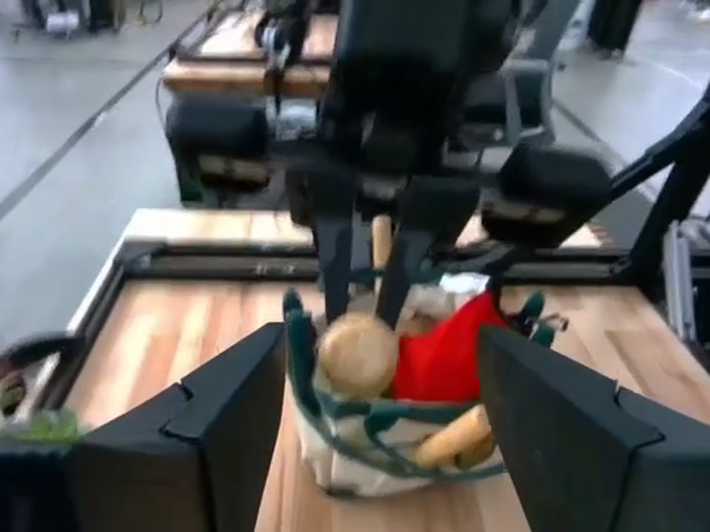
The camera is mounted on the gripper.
The distance between the camera and the point at (98, 59) comes out to 14.5 feet.
From the lens, the point at (627, 61) is about 15.1 feet away.
The picture puts the point at (18, 203) at a depth of 7.8 feet.
